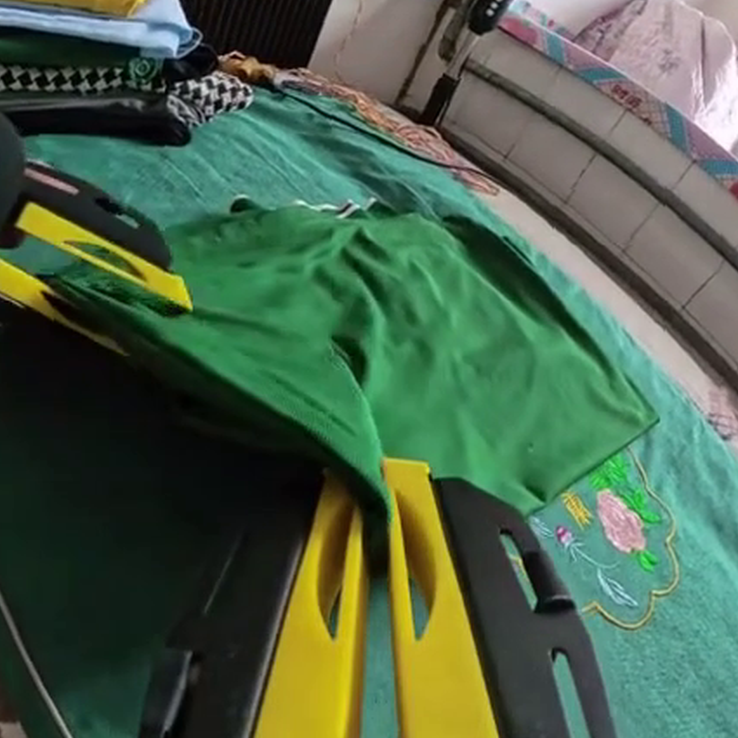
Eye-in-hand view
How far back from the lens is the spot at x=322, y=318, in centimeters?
Approx. 42.8 cm.
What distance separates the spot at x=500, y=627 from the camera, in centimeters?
Approx. 6.9 cm.
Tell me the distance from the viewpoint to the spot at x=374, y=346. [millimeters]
Approx. 418 mm.
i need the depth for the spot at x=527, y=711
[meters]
Approx. 0.055 m.
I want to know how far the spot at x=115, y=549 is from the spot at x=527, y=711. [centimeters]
Approx. 25.4 cm.
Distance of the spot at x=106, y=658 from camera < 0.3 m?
Yes.
